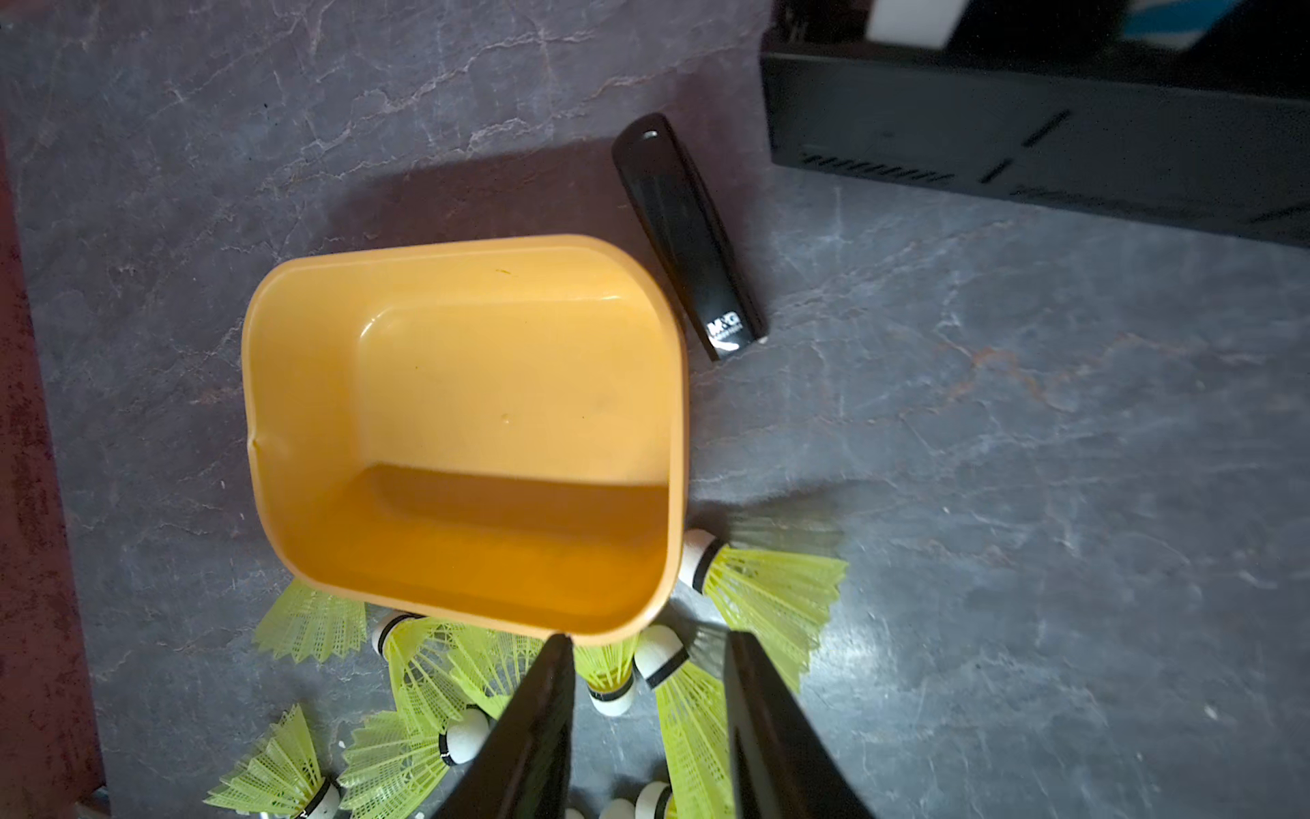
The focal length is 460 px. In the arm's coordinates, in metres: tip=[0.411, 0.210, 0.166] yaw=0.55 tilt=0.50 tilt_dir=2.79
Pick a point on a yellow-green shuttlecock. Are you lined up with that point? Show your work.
Yellow-green shuttlecock: at (316, 624)
Where the gripper would land: (743, 482)
Gap right in the picture ≈ -0.257 m
Gap up in the picture ≈ -0.096 m
Picture right, in the arm's axes = (cos(yaw), sin(yaw)) = (cos(0.55), sin(0.55)) = (0.853, 0.523)
Picture up, in the arm's axes = (-sin(yaw), cos(yaw)) = (-0.523, 0.853)
Move = gap right × picture right + gap up × picture up = -0.257 × (0.853, 0.523) + (-0.096) × (-0.523, 0.853) = (-0.169, -0.216) m
Goal = tip + move = (0.411, 0.210) + (-0.169, -0.216) = (0.242, -0.006) m
Distance to move = √((-0.169)² + (-0.216)²) = 0.274 m
Lined up (within 0.02 m)? 0.274 ≥ 0.02, so no
